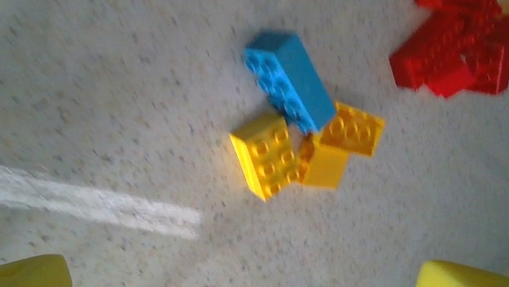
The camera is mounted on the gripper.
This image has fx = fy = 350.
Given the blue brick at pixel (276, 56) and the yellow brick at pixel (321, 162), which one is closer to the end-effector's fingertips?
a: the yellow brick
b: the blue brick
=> b: the blue brick
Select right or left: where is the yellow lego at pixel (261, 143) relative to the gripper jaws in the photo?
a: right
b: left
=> a: right
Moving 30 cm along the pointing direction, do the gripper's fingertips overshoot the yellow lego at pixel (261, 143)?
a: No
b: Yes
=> b: Yes
